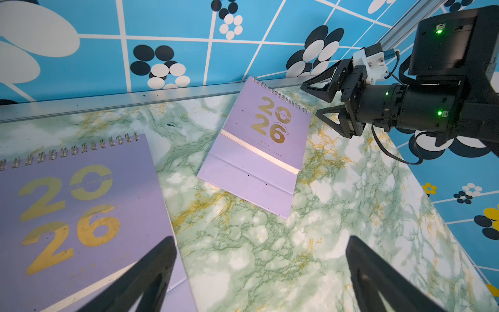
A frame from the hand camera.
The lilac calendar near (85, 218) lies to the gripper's left.
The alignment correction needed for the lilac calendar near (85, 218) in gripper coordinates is 17.1cm left and 4.9cm down.
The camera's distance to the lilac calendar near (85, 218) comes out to 17.3cm.
